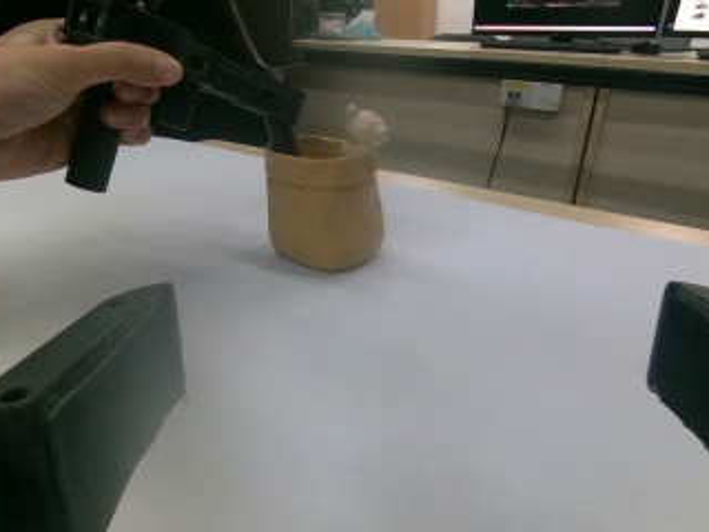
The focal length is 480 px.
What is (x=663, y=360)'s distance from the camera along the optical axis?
3.33 inches

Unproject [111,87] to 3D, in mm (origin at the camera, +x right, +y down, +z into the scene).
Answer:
(-145, -107, 292)

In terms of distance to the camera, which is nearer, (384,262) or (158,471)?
(158,471)

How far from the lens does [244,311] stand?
0.293 m

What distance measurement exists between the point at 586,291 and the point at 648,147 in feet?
4.070

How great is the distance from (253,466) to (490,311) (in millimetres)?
165

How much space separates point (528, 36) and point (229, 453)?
1.837 metres

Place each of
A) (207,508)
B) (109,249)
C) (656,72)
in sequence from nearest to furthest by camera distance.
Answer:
1. (207,508)
2. (109,249)
3. (656,72)

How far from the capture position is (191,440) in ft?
0.673

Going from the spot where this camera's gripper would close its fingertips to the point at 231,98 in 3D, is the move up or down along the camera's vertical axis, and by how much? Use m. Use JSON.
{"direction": "up", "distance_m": 0.112}

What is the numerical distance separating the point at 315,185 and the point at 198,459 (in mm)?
176

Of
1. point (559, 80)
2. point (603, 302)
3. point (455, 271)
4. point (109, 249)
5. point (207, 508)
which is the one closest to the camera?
point (207, 508)

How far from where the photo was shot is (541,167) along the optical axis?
145.5 cm

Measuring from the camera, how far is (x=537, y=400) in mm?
222

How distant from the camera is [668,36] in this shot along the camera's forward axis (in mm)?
1425

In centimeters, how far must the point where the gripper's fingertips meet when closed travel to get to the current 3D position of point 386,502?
10.4

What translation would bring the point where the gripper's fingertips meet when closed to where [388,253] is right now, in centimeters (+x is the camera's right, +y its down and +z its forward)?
(1.3, -1.5, 24.9)

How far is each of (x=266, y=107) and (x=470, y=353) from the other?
20.0 centimetres

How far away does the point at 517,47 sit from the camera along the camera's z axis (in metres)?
1.443

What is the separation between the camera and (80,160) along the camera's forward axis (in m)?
0.298

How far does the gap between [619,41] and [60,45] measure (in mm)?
1728

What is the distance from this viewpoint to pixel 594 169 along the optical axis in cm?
139.5

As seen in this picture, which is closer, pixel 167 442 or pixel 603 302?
pixel 167 442

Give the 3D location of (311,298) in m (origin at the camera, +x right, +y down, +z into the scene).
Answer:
(-0.027, 0.020, 0.306)

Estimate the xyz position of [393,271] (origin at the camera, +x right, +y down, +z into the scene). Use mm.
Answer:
(28, 4, 337)

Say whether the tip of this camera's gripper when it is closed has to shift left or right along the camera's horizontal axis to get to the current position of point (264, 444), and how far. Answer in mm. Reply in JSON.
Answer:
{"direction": "left", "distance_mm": 50}

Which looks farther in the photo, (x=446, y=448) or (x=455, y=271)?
(x=455, y=271)
